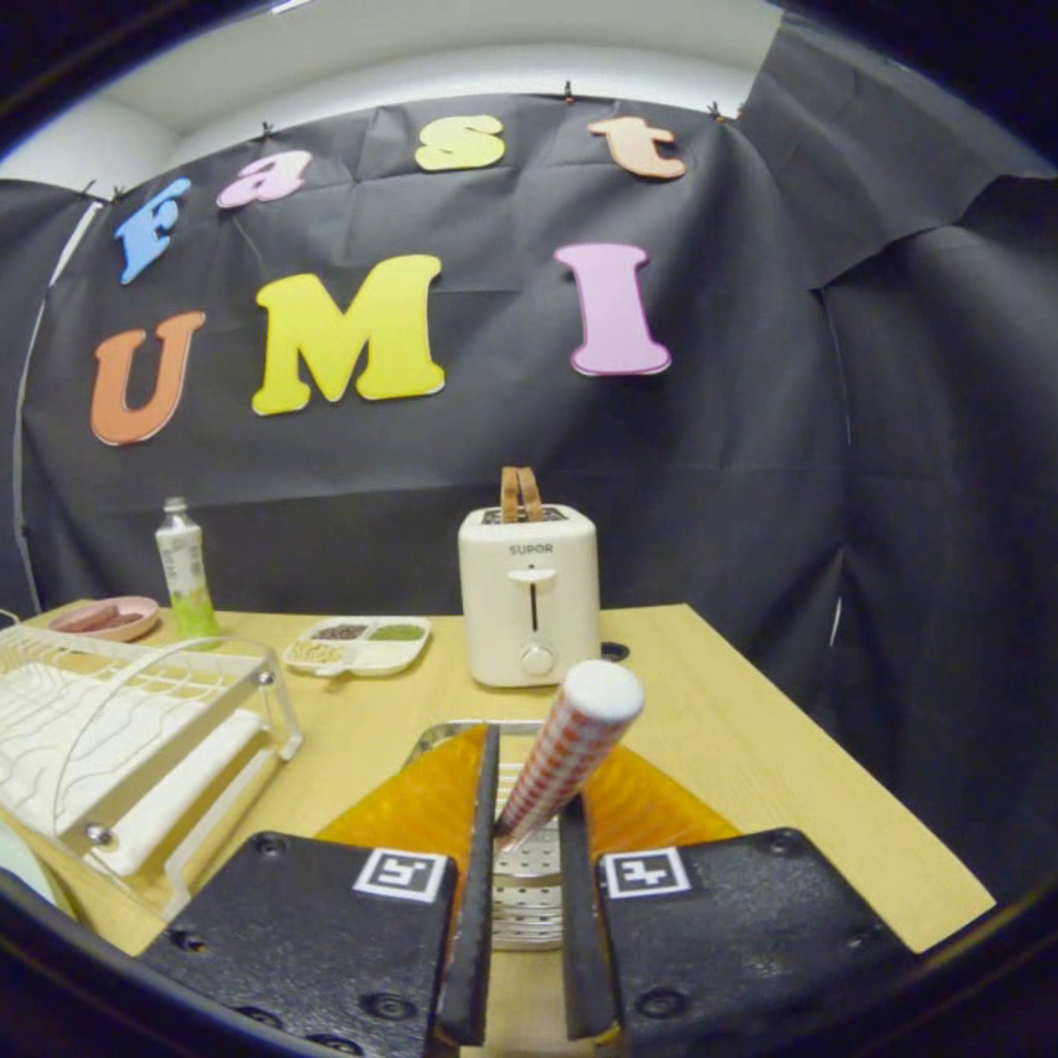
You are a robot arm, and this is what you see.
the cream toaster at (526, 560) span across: 11.4 cm
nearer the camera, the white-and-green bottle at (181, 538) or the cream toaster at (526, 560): the cream toaster
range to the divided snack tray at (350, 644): 50.0 cm
